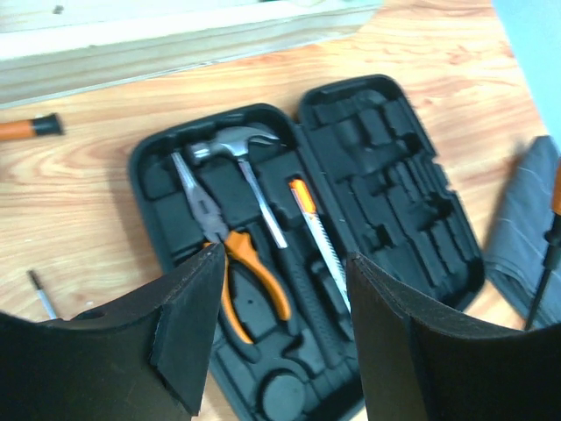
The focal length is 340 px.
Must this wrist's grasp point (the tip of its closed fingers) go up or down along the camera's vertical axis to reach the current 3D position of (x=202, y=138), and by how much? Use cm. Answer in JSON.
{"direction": "up", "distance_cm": 7.7}

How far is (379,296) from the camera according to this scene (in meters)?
0.093

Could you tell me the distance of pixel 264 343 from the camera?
262mm

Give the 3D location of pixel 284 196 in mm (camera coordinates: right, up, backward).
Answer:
(-1, 14, -281)

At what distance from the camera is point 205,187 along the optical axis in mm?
257

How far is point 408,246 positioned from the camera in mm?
340

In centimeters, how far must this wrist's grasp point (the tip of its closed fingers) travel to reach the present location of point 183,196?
12.5

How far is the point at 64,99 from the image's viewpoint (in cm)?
24.9

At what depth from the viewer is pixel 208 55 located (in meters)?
0.293

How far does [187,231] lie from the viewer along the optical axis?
24.1 cm

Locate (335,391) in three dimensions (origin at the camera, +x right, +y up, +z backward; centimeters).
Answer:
(4.1, -14.7, -28.0)

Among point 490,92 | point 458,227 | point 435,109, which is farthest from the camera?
point 490,92

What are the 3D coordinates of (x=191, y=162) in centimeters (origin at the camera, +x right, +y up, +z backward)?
(-7.1, 3.8, -25.9)

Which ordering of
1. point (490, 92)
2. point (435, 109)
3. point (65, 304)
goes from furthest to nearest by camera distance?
point (490, 92)
point (435, 109)
point (65, 304)

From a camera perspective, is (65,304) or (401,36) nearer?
(65,304)

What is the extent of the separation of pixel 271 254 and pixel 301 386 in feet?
0.338

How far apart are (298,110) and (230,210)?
0.112 meters

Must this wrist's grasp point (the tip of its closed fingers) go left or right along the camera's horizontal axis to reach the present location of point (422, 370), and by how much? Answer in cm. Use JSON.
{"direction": "right", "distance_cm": 2.6}

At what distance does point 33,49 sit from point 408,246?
331 mm

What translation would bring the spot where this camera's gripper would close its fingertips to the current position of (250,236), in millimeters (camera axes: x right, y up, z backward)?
(-28, 0, -127)

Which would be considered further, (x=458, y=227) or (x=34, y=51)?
(x=458, y=227)

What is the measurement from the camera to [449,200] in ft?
1.208

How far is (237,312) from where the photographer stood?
0.249 meters

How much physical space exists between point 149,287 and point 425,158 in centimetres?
33.6

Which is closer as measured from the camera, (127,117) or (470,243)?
(127,117)

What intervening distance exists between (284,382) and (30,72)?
27.1 cm

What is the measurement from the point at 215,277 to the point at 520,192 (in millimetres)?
467
